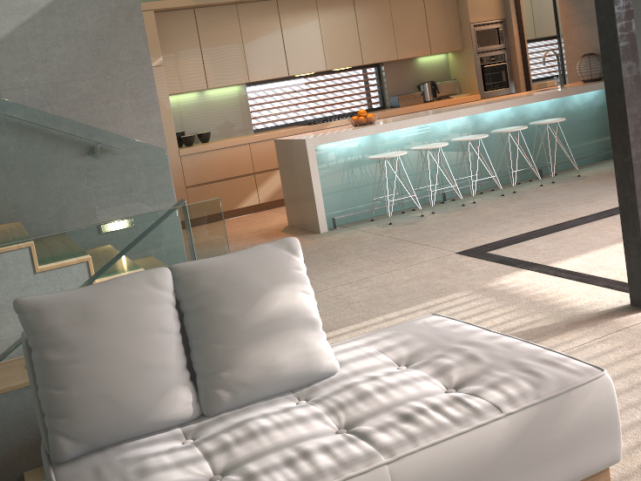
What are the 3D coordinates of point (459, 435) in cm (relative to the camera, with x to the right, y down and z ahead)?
(38, 53, 215)

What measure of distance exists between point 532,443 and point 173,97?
25.2ft

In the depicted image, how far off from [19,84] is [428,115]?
3.81 m

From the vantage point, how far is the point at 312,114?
33.2 ft

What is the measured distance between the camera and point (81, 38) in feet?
20.2

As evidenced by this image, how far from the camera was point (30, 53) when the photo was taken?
6002mm

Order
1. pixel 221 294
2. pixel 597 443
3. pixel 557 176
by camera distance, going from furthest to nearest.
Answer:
pixel 557 176
pixel 221 294
pixel 597 443

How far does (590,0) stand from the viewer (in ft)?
29.1

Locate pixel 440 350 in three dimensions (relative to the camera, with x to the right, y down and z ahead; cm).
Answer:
(42, 38, 274)

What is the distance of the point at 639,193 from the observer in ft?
12.5

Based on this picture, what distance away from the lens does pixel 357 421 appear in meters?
2.33

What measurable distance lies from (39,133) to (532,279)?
3.22m

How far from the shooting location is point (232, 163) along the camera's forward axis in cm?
893

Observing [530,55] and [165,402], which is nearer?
[165,402]

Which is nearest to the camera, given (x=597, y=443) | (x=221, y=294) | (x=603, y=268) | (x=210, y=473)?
(x=210, y=473)

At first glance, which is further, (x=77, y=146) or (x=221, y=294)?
(x=77, y=146)

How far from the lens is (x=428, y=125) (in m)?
7.80

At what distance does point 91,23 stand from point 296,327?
4.49 m

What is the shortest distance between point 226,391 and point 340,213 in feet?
16.6

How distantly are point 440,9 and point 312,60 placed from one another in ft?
6.68

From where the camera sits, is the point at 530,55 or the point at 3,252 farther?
the point at 530,55

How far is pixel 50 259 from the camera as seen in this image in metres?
2.96

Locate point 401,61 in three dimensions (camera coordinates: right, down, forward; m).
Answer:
(1.12, -2.46, 10.41)
